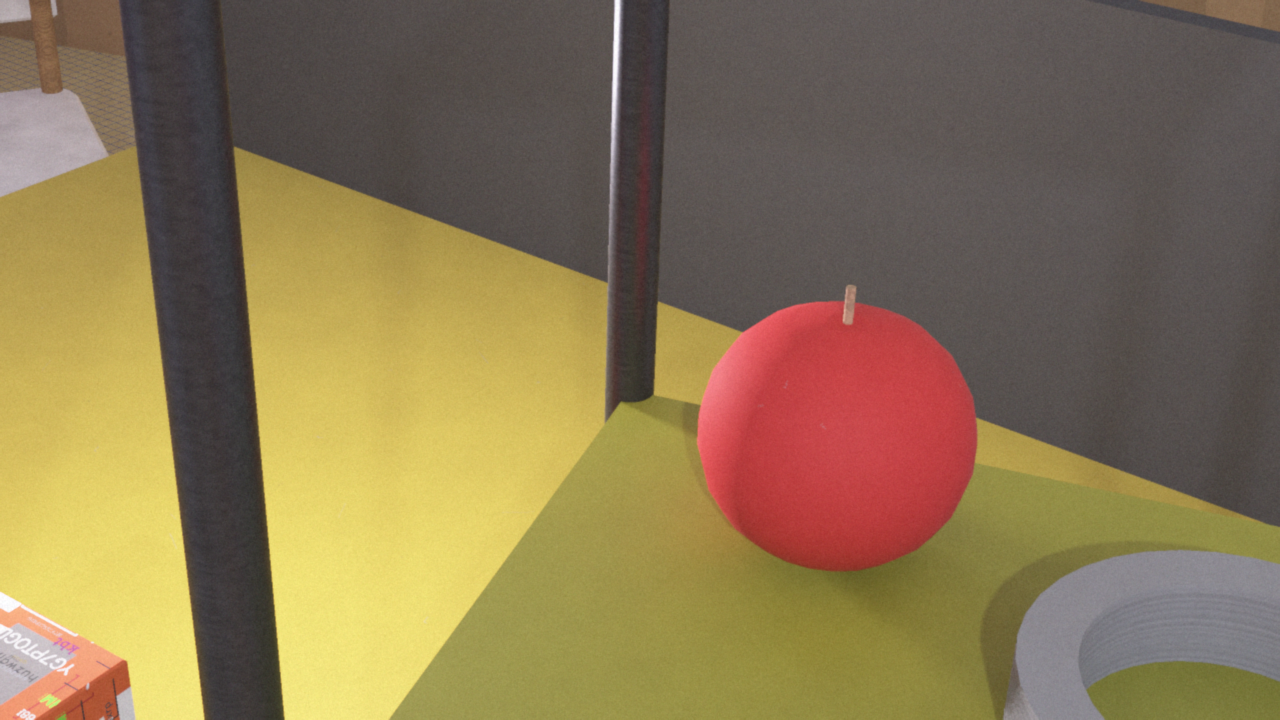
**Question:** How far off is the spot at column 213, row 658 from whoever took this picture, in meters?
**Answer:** About 0.331 m.

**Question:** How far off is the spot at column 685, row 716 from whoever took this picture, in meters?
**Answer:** About 0.422 m.

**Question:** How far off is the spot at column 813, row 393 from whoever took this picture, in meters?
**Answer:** About 0.438 m.

